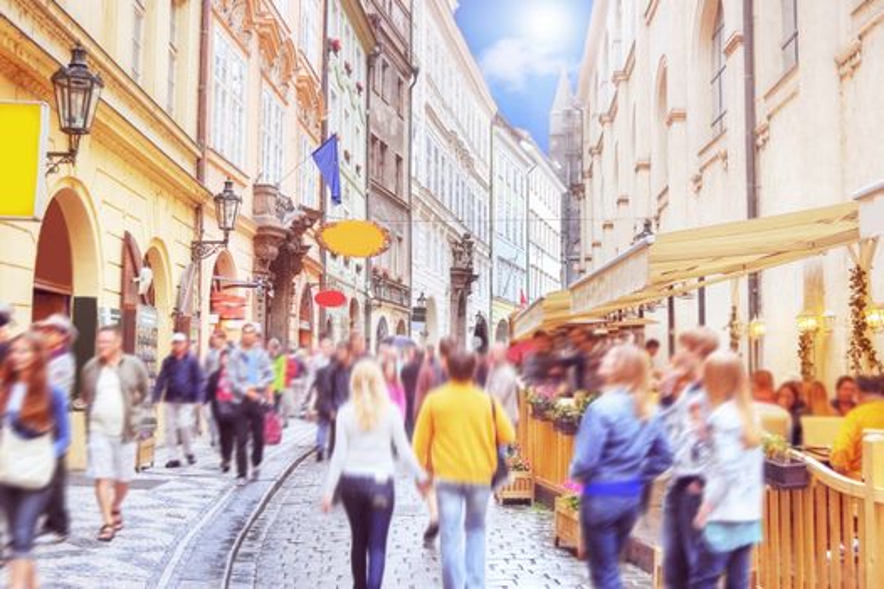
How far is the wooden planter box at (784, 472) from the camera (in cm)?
618.6
